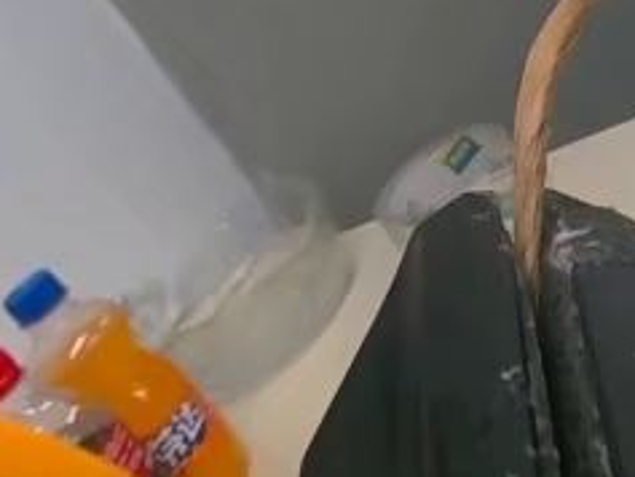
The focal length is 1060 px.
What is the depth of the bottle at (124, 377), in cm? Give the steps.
Actual size ~ 15.9 cm
Opposite edges: (15, 292), (249, 475)
Apparent size = sqrt((249 - 15)**2 + (475 - 292)**2) = 297 px
Distance = focal length * actual size / apparent size = 1060 * 15.9 / 297 = 56.7 cm
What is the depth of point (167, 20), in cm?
82.2
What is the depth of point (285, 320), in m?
0.654
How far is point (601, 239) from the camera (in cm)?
8.3
